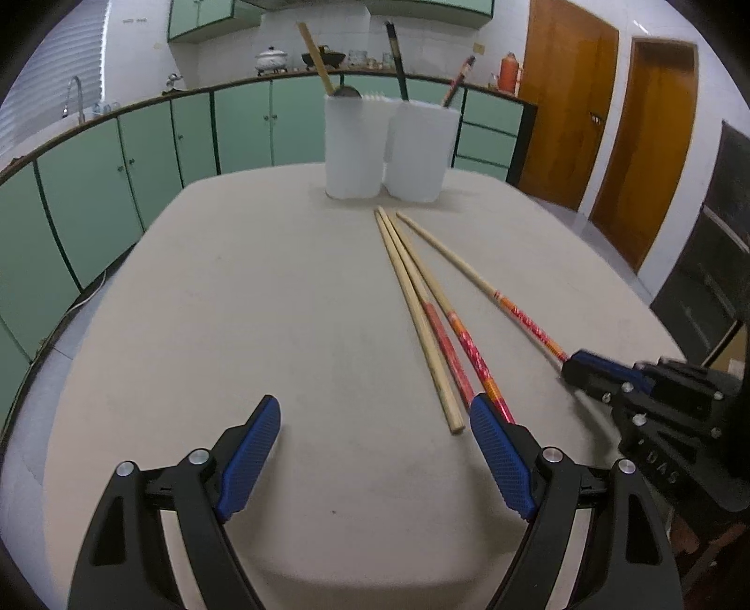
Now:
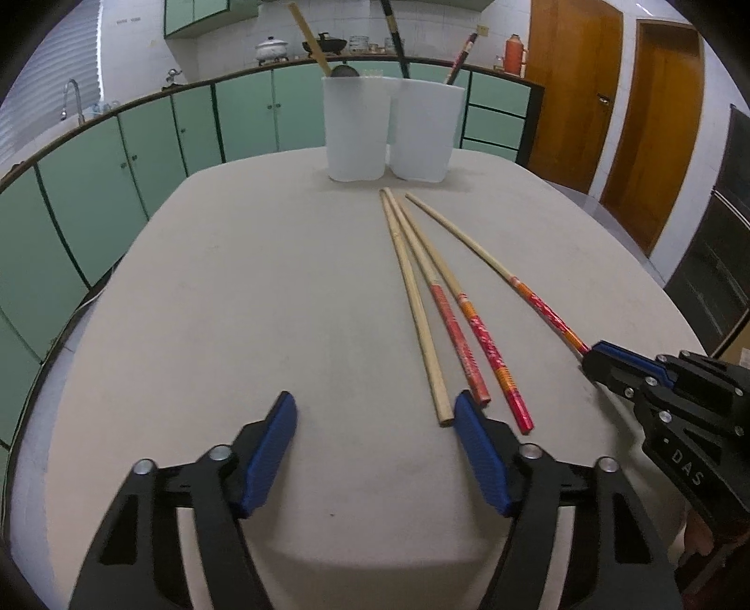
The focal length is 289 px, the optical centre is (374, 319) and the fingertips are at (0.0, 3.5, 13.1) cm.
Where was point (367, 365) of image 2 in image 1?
[367, 374]
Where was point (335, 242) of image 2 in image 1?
[333, 258]
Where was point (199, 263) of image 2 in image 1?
[202, 271]
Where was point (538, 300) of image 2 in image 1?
[520, 313]
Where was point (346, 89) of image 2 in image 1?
[347, 109]
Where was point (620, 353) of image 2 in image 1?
[598, 361]
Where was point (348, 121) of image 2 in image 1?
[348, 140]
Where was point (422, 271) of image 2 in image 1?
[415, 288]
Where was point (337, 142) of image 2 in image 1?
[336, 160]
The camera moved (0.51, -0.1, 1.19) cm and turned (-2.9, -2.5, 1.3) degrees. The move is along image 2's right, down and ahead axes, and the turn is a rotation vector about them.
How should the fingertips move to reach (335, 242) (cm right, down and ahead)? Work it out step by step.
Same point in image 1: (333, 258)
Lens distortion: small
With the camera's turn undone = (333, 258) rotated by (2.9, 2.5, -1.3) degrees = (344, 244)
Parallax in x = 344 - 335 = 9 px, too small to triangulate
Depth by eye ~ 21.0 cm
Right of the camera ~ -3.0 cm
Down from the camera ~ -5.8 cm
Offset = (right, down, depth) - fingertips = (-3.0, -5.8, 21.0) - (0.0, 3.5, 13.1) = (-3.0, -9.3, 7.9) cm
Between the fingers? no
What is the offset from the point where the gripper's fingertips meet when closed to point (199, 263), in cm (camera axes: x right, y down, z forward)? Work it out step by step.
Same point in image 1: (202, 271)
Lens distortion: too large to triangulate
Depth by eye ~ 19.3 cm
Right of the camera ~ -13.8 cm
Down from the camera ~ -4.4 cm
Offset = (right, down, depth) - fingertips = (-13.8, -4.4, 19.3) - (0.0, 3.5, 13.1) = (-13.8, -7.9, 6.2) cm
Between the fingers? no
